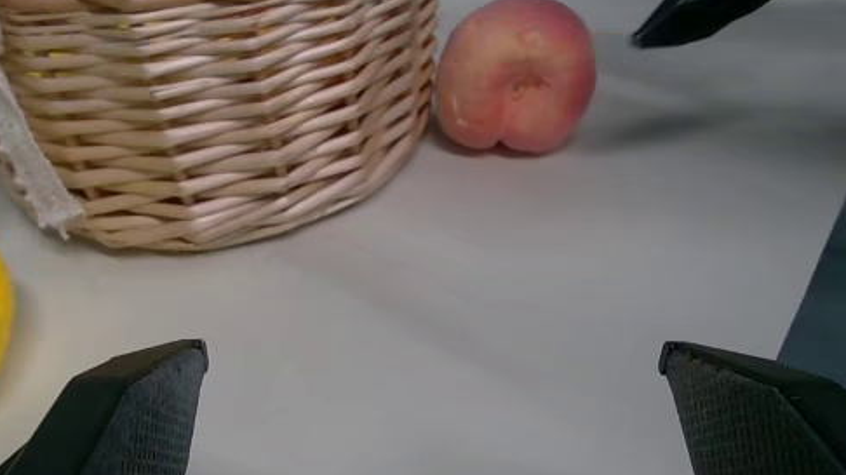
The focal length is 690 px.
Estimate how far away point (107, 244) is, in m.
0.24
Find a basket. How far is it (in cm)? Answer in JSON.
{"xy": [220, 56], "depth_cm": 20.8}
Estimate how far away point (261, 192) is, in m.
0.24
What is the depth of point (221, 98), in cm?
21.5
